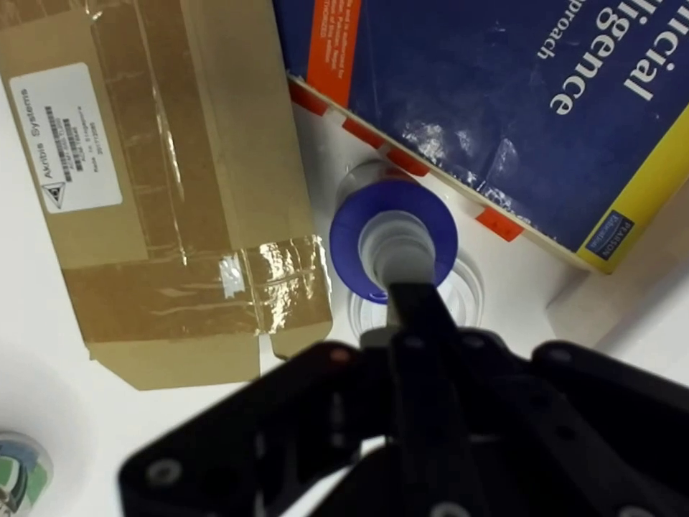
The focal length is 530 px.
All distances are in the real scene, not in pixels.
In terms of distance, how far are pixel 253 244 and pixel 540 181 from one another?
162 millimetres

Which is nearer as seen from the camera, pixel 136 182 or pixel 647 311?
pixel 647 311

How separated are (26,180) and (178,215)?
0.13 meters

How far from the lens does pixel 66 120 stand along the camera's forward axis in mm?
277

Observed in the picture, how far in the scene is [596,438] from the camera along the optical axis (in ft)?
0.30

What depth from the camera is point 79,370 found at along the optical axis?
368 millimetres

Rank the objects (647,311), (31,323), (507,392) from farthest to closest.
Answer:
1. (31,323)
2. (647,311)
3. (507,392)

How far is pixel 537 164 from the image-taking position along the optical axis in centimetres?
29.6

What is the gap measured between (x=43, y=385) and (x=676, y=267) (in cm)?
39.8

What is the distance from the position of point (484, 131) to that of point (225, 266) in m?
0.16

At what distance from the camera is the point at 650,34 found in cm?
27.9

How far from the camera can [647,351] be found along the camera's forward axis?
9.43 inches

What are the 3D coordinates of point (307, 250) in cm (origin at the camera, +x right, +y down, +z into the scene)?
(-2.1, -0.4, 29.2)

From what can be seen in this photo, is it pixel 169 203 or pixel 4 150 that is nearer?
pixel 169 203

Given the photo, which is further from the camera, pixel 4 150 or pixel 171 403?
pixel 171 403

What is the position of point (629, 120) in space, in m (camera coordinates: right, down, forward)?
(0.151, -0.073, 0.290)

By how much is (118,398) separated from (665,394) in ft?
1.18

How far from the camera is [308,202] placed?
0.28 meters

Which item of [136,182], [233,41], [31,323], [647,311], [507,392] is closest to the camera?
[507,392]

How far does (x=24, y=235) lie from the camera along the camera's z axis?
1.116ft

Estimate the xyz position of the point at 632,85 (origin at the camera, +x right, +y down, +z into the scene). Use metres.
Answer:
(0.150, -0.091, 0.285)

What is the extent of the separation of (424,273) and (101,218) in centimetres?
20.1

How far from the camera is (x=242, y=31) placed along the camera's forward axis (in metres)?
0.26
